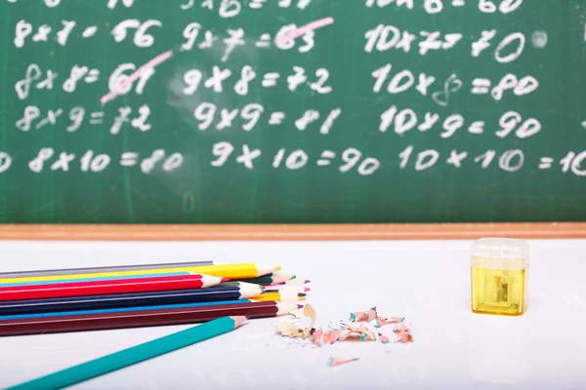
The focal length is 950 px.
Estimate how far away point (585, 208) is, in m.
0.692
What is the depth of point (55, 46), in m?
0.700
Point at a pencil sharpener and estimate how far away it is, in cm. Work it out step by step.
Location: (499, 276)
Endpoints: (499, 314), (500, 238)
Size in the image = sqrt((500 - 499)**2 + (314 - 238)**2) = 76 px
Actual size ~ 3.6 cm
Distance = focal length * actual size / size in the image = 950 * 3.6 / 76 = 45.0 cm
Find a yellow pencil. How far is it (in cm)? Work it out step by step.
Location: (279, 296)
Endpoints: (248, 298), (305, 296)
Size in the image = sqrt((305 - 248)**2 + (298 - 296)**2) = 57 px
Actual size ~ 2.8 cm
Distance = focal length * actual size / size in the image = 950 * 2.8 / 57 = 46.7 cm
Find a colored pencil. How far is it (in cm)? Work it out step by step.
Location: (272, 278)
Endpoints: (245, 281), (294, 276)
Size in the image = sqrt((294 - 245)**2 + (281 - 276)**2) = 49 px
Actual size ~ 2.5 cm
Distance = focal length * actual size / size in the image = 950 * 2.5 / 49 = 48.5 cm
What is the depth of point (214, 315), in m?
0.428
